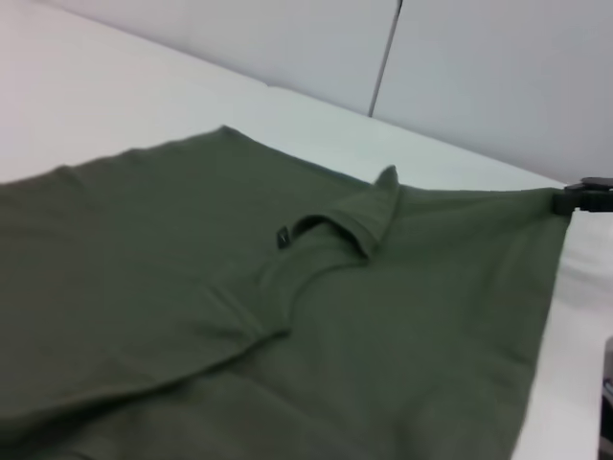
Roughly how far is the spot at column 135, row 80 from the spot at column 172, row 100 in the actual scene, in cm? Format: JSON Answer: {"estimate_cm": 8.2}
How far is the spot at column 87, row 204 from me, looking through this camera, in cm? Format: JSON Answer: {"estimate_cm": 47.0}
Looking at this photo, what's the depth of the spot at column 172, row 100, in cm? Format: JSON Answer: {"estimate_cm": 79.5}
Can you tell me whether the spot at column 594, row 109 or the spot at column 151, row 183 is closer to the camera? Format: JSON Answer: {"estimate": "spot at column 151, row 183"}
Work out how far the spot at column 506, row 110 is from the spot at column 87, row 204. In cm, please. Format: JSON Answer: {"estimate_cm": 62.5}
